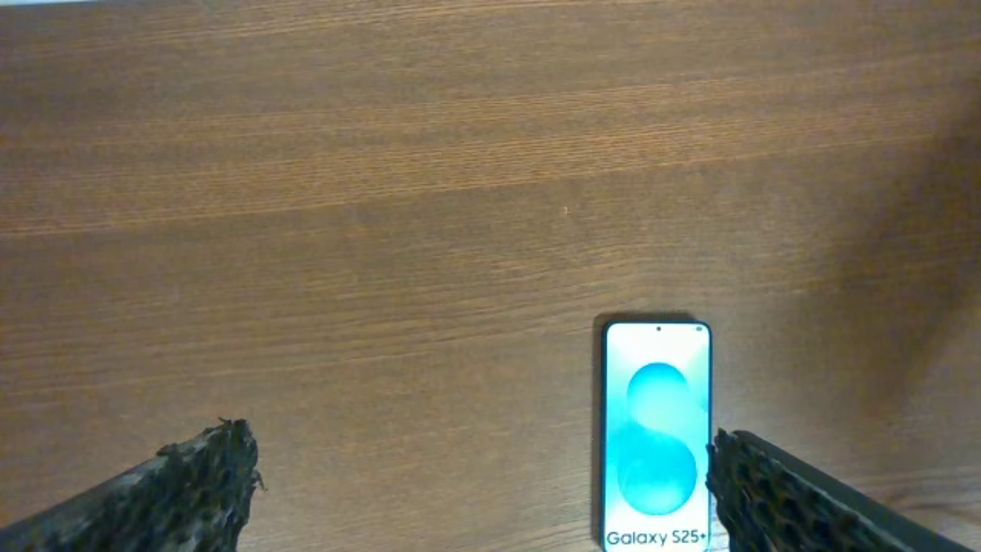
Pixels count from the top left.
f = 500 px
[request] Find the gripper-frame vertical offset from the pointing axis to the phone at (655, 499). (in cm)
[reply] 21.2 centimeters down
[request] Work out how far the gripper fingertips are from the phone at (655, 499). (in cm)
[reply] 29.1 centimeters
